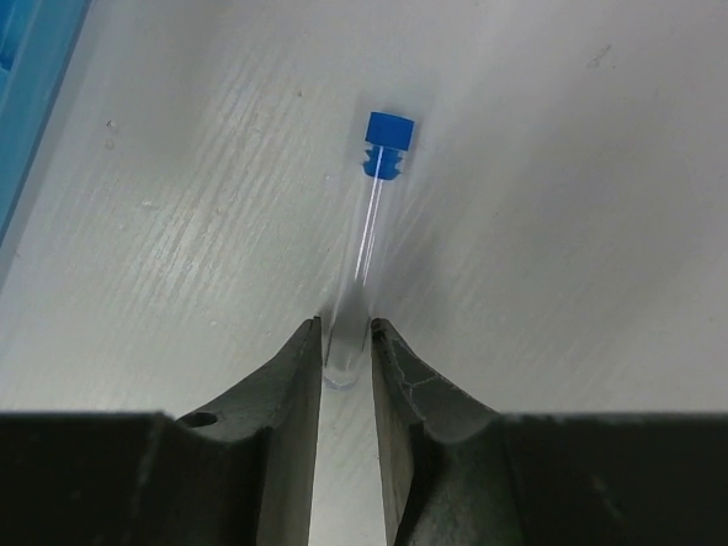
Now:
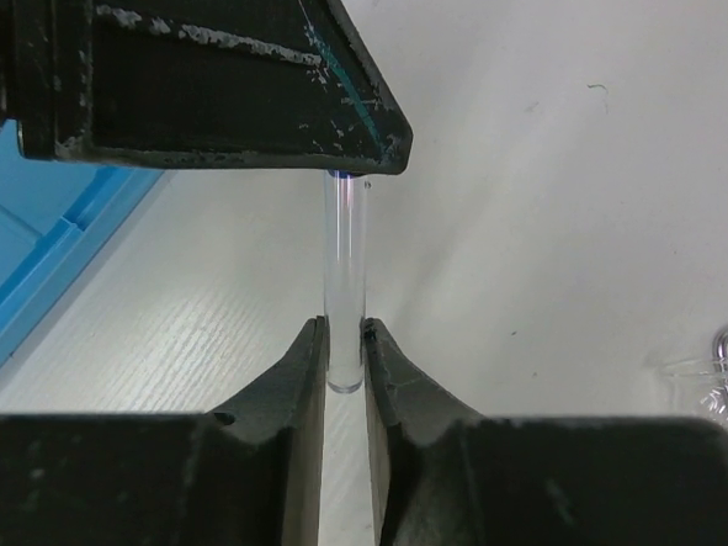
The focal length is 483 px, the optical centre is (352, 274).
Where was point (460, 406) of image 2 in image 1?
on the gripper
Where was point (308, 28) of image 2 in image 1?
moved
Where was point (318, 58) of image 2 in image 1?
moved
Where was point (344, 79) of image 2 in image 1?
moved
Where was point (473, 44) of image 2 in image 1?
out of view
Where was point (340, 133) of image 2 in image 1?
moved
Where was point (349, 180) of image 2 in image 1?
moved
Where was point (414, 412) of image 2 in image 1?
on the gripper
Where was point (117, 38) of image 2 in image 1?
moved
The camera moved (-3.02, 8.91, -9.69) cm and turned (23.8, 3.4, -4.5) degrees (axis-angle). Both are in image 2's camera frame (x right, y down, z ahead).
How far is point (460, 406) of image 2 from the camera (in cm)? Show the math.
In image 1: it moves with the camera, so can't triangulate
Depth by eye ≈ 8.4 cm
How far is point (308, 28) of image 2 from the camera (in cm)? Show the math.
In image 1: it moved, so can't triangulate
Depth by eye ≈ 9.8 cm
